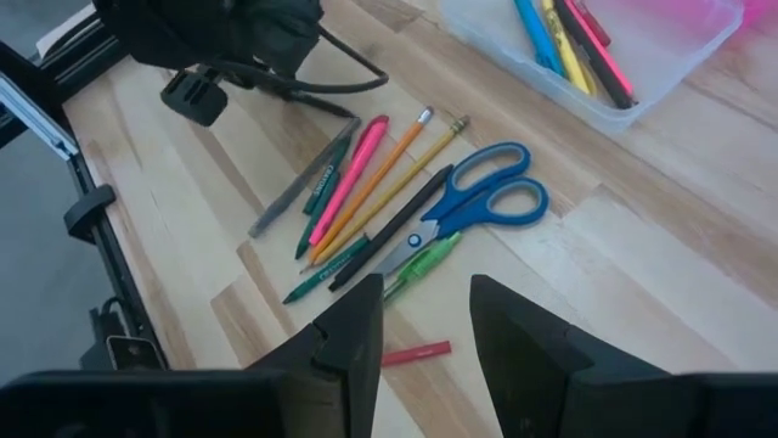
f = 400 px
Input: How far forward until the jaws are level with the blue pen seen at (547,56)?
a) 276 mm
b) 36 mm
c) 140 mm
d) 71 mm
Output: a) 276 mm
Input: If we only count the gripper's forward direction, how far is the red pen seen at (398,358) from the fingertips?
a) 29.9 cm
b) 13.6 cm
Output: b) 13.6 cm
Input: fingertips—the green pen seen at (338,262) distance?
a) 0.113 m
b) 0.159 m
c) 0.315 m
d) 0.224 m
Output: d) 0.224 m
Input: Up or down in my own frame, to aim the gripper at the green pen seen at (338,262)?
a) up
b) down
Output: b) down
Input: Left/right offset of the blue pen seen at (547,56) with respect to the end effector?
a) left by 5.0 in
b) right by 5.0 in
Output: b) right by 5.0 in
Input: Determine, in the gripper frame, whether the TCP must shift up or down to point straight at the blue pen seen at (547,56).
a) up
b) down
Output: a) up
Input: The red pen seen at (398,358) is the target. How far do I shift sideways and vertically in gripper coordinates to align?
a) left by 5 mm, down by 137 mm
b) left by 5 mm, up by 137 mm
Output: a) left by 5 mm, down by 137 mm
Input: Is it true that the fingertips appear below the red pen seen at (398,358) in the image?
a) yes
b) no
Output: b) no
